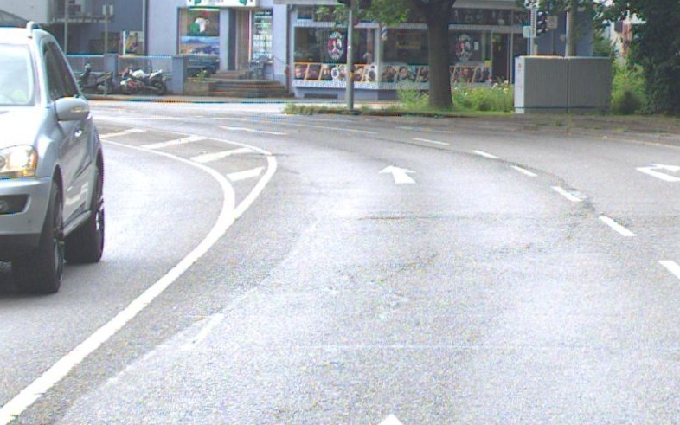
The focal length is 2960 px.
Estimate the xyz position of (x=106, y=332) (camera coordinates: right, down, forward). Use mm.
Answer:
(-1282, 658, 16439)

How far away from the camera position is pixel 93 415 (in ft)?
41.5

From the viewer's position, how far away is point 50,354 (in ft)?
50.0

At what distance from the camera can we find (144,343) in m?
15.9

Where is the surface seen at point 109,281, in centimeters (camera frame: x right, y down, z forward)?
(-155, 46, 2012)

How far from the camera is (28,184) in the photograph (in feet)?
63.2

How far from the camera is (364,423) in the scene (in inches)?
487

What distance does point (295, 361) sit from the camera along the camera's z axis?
48.8 ft

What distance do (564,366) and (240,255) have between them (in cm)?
829

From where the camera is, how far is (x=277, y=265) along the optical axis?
21.8 metres

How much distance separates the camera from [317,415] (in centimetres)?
1273

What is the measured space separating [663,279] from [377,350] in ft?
16.8

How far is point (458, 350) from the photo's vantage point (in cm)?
1534

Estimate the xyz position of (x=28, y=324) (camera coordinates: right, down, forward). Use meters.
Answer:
(-1.78, 0.63, 17.08)
